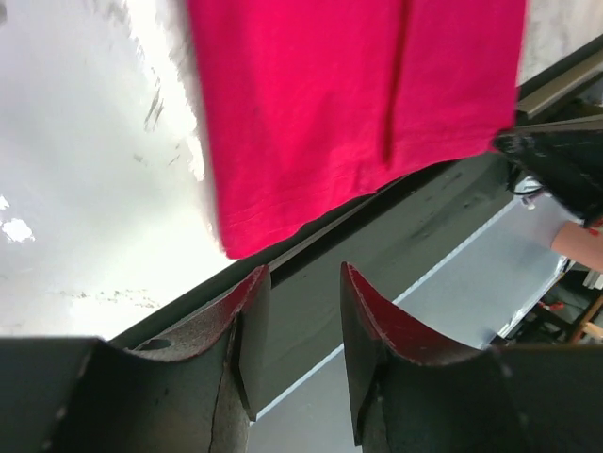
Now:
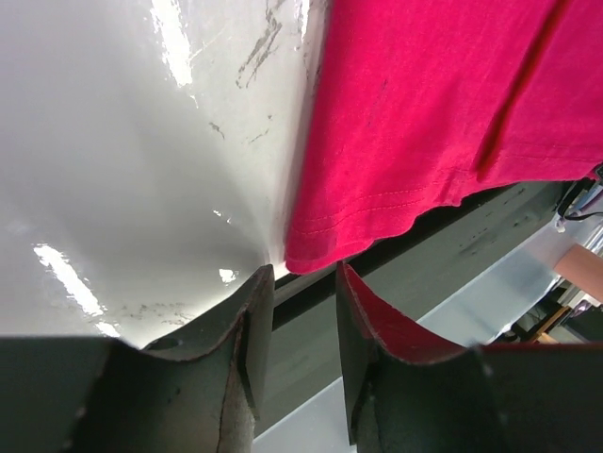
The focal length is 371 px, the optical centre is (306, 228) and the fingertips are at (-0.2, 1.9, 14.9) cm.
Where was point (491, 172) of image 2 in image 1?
[395, 160]
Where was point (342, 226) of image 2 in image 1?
[260, 218]
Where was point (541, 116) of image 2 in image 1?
[426, 110]
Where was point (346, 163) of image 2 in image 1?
[243, 171]
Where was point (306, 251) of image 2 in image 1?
[234, 240]
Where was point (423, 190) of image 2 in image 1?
[324, 182]
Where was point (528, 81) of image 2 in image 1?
[400, 85]
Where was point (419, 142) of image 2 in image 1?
[308, 146]
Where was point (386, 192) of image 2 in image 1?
[291, 188]
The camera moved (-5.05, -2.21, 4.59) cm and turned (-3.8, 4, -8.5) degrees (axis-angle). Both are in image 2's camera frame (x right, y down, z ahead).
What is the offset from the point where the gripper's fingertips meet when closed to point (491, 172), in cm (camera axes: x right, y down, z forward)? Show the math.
Match in image 1: (395, 160)
Lens distortion: small
Without the rotation = (395, 160) rotated by (3.8, -4, 8.5) degrees = (380, 148)
Disparity in x = 380 - 491 = -111 px
Pixels from centre = 380 - 306 = 74 px
Depth = (focal length · move right - pixels from centre · move ahead) / disparity = (371 · (-5.05) - 74 · 4.59) / (-111) = (-1873.55 - 339.66) / (-111) = -2213.21 / (-111) = 19.9 cm
Right of the camera = (x - centre x) · depth / focal length = (491 - 306) · 19.9 / 371 = 9.9 cm
Down from the camera = (y - centre y) · depth / focal length = (172 - 228) · 19.9 / 371 = -3.0 cm
Offset = (right, down, depth) - fingertips = (9.9, -3.0, 19.9) - (-0.2, 1.9, 14.9) = (10.1, -4.9, 5.0) cm
If I closed now, would that point be between the fingertips? no
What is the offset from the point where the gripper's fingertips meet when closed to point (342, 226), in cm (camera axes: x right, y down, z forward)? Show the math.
Match in image 1: (260, 218)
Lens distortion: small
Without the rotation = (260, 218) rotated by (3.8, -4, 8.5) degrees = (237, 184)
Disparity in x = 237 - 342 = -105 px
Pixels from centre = 237 - 306 = -69 px
Depth = (focal length · move right - pixels from centre · move ahead) / disparity = (371 · (-5.05) - (-69) · 4.59) / (-105) = (-1873.55 - (-316.71)) / (-105) = -1556.84 / (-105) = 14.8 cm
Right of the camera = (x - centre x) · depth / focal length = (342 - 306) · 14.8 / 371 = 1.4 cm
Down from the camera = (y - centre y) · depth / focal length = (226 - 228) · 14.8 / 371 = -0.1 cm
Offset = (right, down, depth) - fingertips = (1.4, -0.1, 14.8) - (-0.2, 1.9, 14.9) = (1.6, -2.0, -0.1) cm
If I closed now, would that point be between the fingertips? maybe
